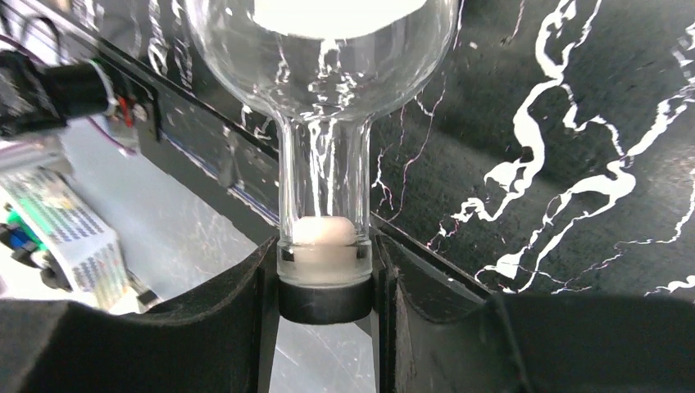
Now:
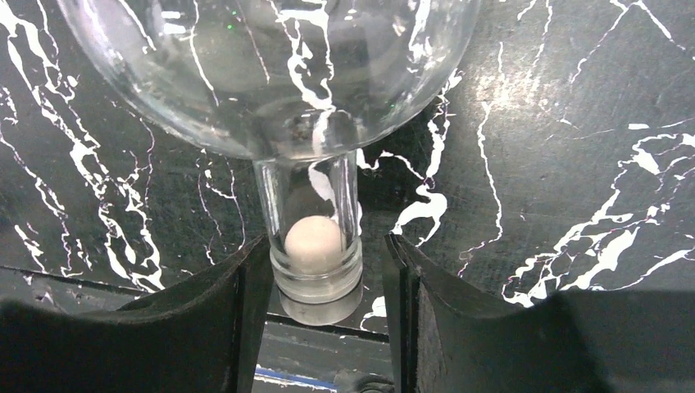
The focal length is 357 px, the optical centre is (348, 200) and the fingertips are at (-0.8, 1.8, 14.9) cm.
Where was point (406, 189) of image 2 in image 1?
[598, 160]
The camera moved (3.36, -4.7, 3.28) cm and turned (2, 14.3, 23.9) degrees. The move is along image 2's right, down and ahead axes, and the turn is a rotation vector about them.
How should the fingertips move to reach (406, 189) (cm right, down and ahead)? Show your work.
Same point in image 1: (598, 160)
Lens distortion: small
Without the rotation = (598, 160) rotated by (-2, -14.3, -23.9) degrees = (455, 107)
Disparity in y = 107 - 189 = -82 px
Pixels from centre = 107 - 200 = -93 px
Depth = (focal length * move down - pixels from centre * move ahead) / disparity = (357 * (-4.7) - (-93) * 3.28) / (-82) = (-1677.9 - (-305.04)) / (-82) = -1372.86 / (-82) = 16.7 cm
Right of the camera = (x - centre x) * depth / focal length = (406 - 348) * 16.7 / 357 = 2.7 cm
Down from the camera = (y - centre y) * depth / focal length = (189 - 200) * 16.7 / 357 = -0.5 cm
From the fingertips = (right, down, depth) - fingertips = (2.7, -0.5, 16.7) - (-0.8, 1.8, 14.9) = (3.5, -2.3, 1.8) cm
If I closed now, would that point be between the fingertips? no
